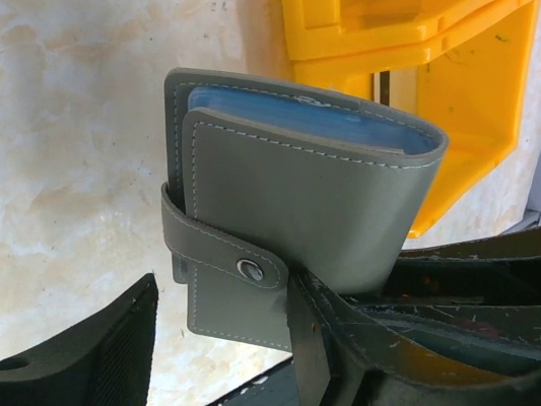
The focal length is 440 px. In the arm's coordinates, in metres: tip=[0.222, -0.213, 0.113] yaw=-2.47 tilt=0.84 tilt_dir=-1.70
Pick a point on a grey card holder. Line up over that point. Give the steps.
Grey card holder: at (302, 164)
Where the gripper would land: (211, 273)
Gap right in the image ~ 0.004 m
Gap up in the image ~ 0.044 m
Image right, in the arm's axes = (cos(yaw), sin(yaw)) = (cos(-2.47), sin(-2.47)) = (-0.783, -0.622)
Image up, in the arm's axes = (-sin(yaw), cos(yaw)) = (0.622, -0.783)
Move = gap right * image right + gap up * image up = 0.004 * (-0.783, -0.622) + 0.044 * (0.622, -0.783) = (0.024, -0.037) m
Goal = tip + move = (0.222, -0.213) + (0.024, -0.037) = (0.246, -0.250) m
Distance to move = sqrt(0.024**2 + (-0.037)**2) = 0.044 m
Lined up before the move (within 0.02 m)? 0.044 >= 0.02, so no
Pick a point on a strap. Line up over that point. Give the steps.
Strap: at (198, 243)
Where the gripper would land: (211, 273)
Gap right in the image ~ -0.007 m
Gap up in the image ~ 0.014 m
Image right, in the arm's axes = (cos(yaw), sin(yaw)) = (cos(-2.47), sin(-2.47)) = (-0.783, -0.622)
Image up, in the arm's axes = (-sin(yaw), cos(yaw)) = (0.622, -0.783)
Move = gap right * image right + gap up * image up = -0.007 * (-0.783, -0.622) + 0.014 * (0.622, -0.783) = (0.014, -0.007) m
Goal = tip + move = (0.222, -0.213) + (0.014, -0.007) = (0.236, -0.220) m
Distance to move = sqrt(0.014**2 + (-0.007)**2) = 0.016 m
Lined up before the move (within 0.02 m)? 0.016 < 0.02, so yes
